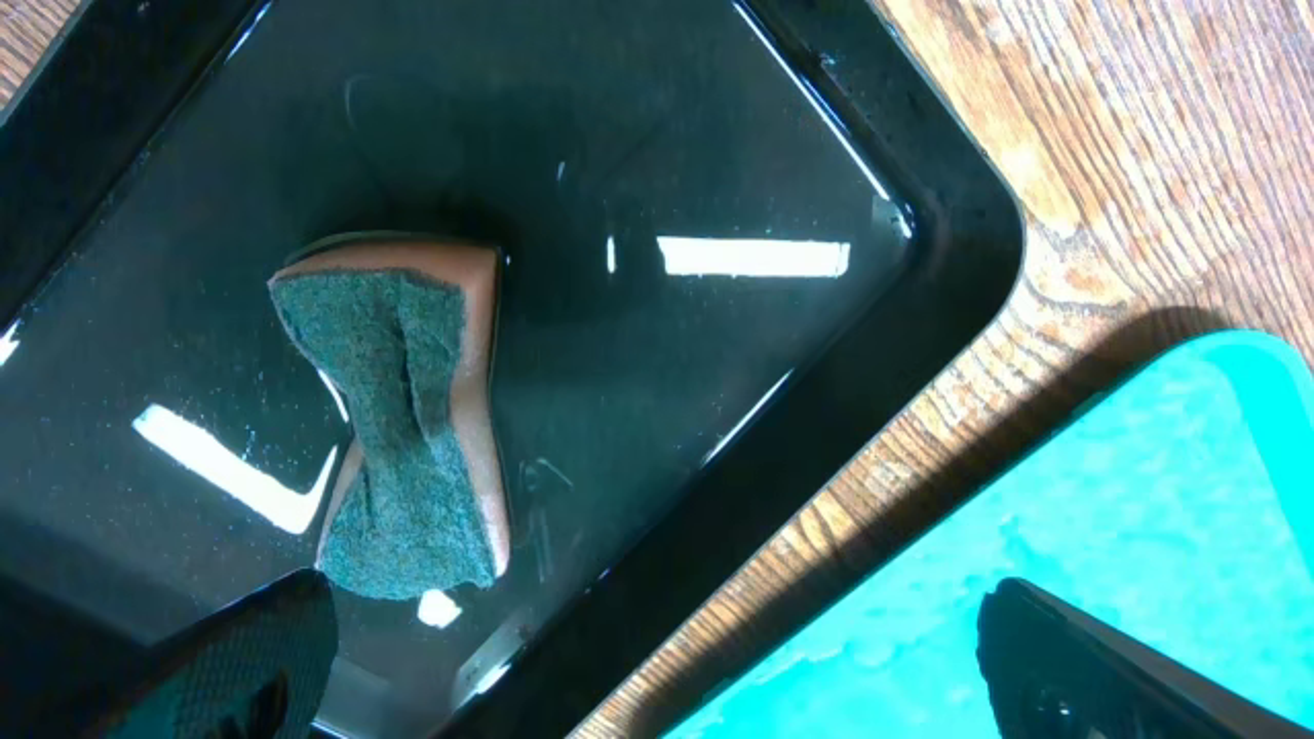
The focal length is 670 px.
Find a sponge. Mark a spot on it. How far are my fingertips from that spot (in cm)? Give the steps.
Where the fingertips would meet: at (654, 607), depth ≈ 9.5 cm
Sponge: at (384, 306), depth ≈ 15.2 cm
Forward = object depth − fingertip depth = 15.2 − 9.5 = 5.7 cm
Right of the fingertips ≈ -6.2 cm
Down from the fingertips ≈ -4.9 cm
Total distance = √(forward² + right² + down²) = √(5.7² + (-6.2)² + (-4.9)²) = 9.7 cm
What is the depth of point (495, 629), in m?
0.222
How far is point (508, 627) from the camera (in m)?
0.223
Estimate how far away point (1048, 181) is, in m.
0.209
